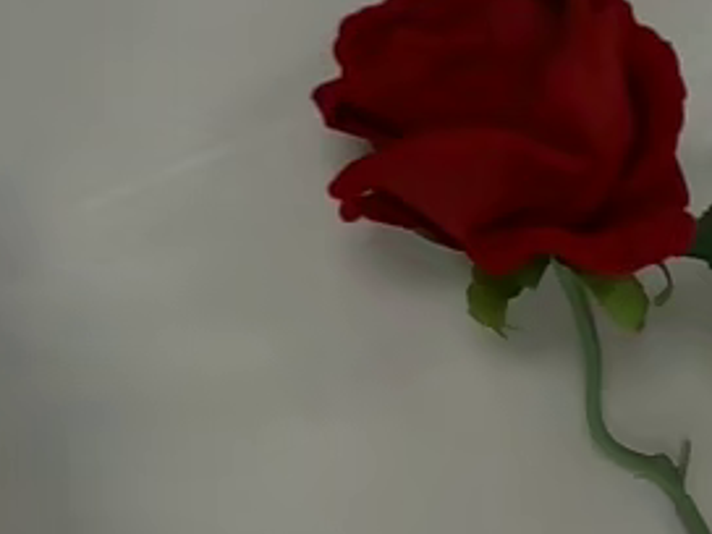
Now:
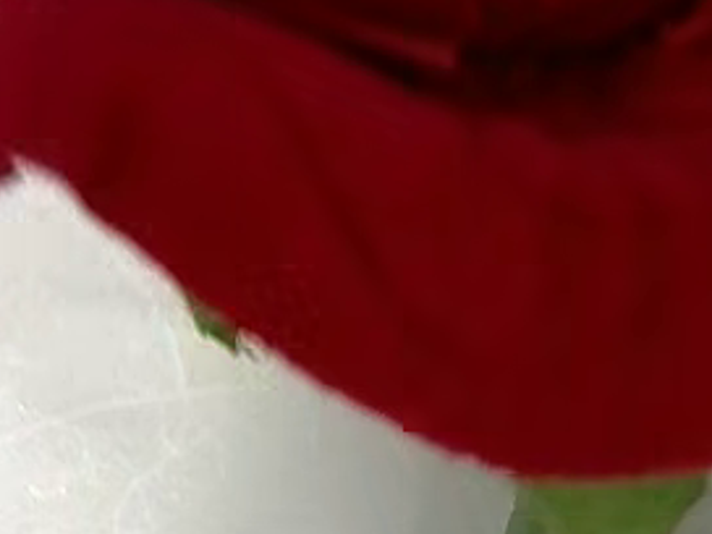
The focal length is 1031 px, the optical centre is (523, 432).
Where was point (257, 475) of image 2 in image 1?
[487, 408]
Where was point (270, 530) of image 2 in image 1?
[495, 430]
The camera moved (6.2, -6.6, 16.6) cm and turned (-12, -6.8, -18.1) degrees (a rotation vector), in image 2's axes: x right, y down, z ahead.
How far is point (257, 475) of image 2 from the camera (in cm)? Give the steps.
Same point in image 1: (487, 408)
Lens distortion: small
With the camera's turn undone = (487, 408) rotated by (12, 6.8, 18.1) degrees = (653, 200)
Parallax in x = 653 - 257 = 396 px
Pixels from centre = 653 - 523 = 130 px
Depth = (focal length × move right - pixels from centre × move ahead) / parallax = (1031 × 6.2 - 130 × 16.6) / 396 = (6392.2 - 2158) / 396 = 4234.2 / 396 = 10.7 cm
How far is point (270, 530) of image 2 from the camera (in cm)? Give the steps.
Same point in image 1: (495, 430)
Lens distortion: small
With the camera's turn undone = (495, 430) rotated by (12, 6.8, 18.1) degrees = (653, 224)
Parallax in x = 653 - 270 = 383 px
Pixels from centre = 653 - 523 = 130 px
Depth = (focal length × move right - pixels from centre × move ahead) / parallax = (1031 × 6.2 - 130 × 16.6) / 383 = (6392.2 - 2158) / 383 = 4234.2 / 383 = 11.1 cm
